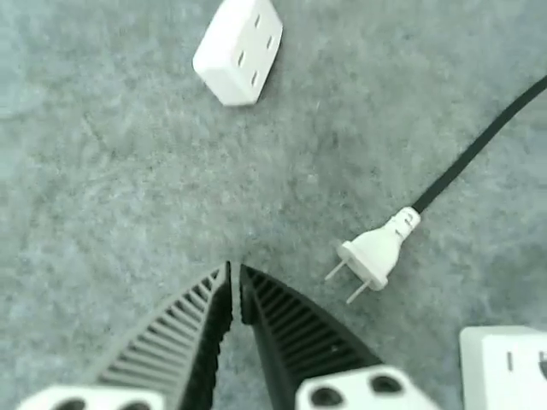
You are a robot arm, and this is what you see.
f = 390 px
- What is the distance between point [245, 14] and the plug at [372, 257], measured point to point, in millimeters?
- 110 millimeters.
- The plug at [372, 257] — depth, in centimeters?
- 15.2 centimeters.
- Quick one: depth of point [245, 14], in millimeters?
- 159 millimeters.
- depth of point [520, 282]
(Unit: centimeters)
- 16.6 centimeters.
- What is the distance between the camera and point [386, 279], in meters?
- 0.151 meters.
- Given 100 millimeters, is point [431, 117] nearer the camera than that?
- No.
